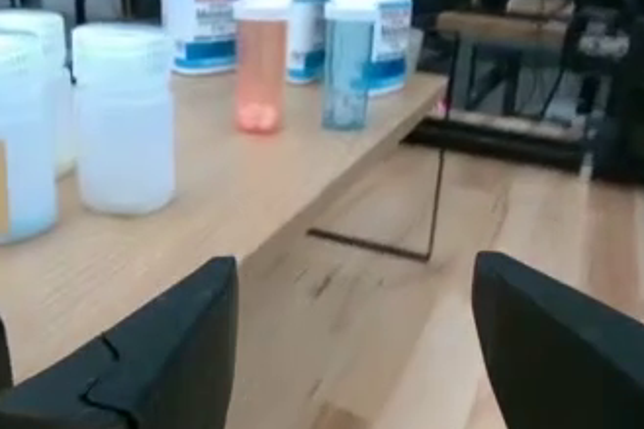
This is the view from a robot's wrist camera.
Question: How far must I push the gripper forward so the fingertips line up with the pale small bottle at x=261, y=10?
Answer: About 7.8 inches along the axis.

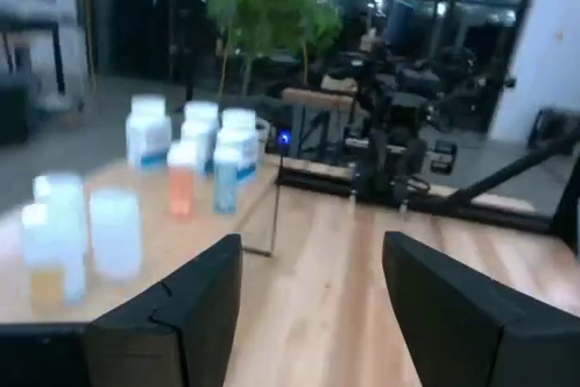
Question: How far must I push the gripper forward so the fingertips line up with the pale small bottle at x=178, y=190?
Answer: About 10.5 inches along the axis.

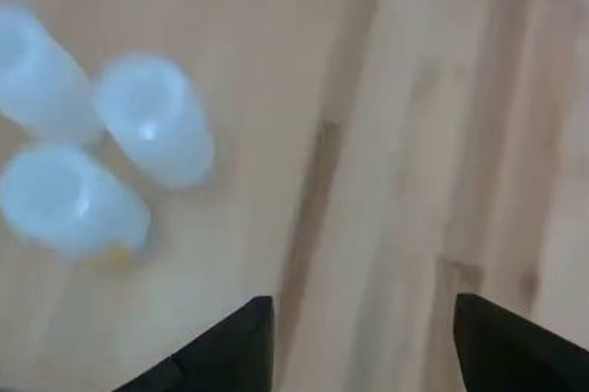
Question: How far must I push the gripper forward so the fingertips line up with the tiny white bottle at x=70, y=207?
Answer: About 3.9 inches along the axis.

